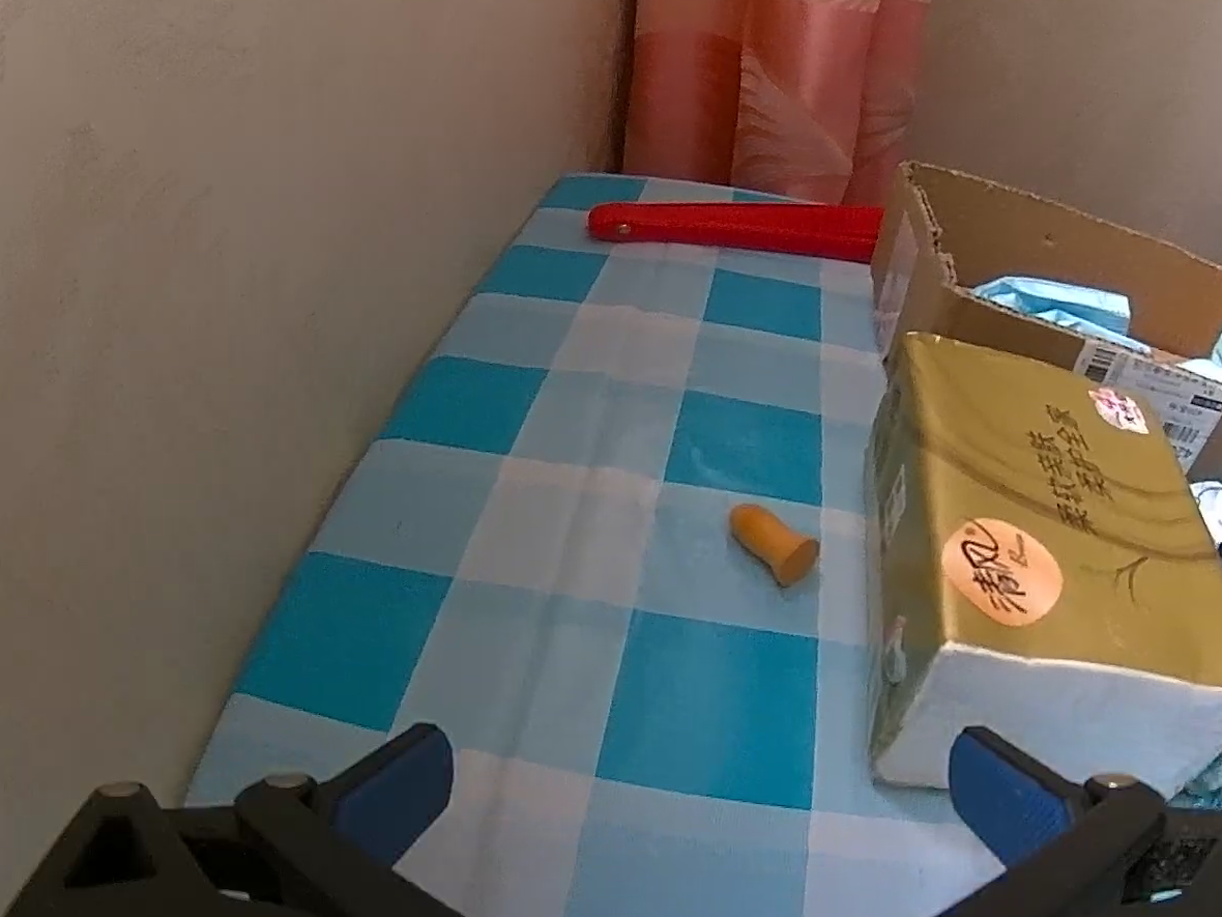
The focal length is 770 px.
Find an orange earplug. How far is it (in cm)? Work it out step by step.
Position in the image: (787, 552)
Edges: (740, 504), (808, 572)
Size in pixels = √((808 − 740)² + (572 − 504)²) = 96 px
Physical size ≈ 3.1 cm
Depth = focal length × physical size ÷ size in pixels = 770 × 3.1 ÷ 96 = 24.9 cm
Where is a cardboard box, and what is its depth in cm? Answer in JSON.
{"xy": [919, 253], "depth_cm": 28.8}
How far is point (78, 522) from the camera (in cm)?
12.2
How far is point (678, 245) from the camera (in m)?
0.40
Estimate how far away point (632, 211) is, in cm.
39.9
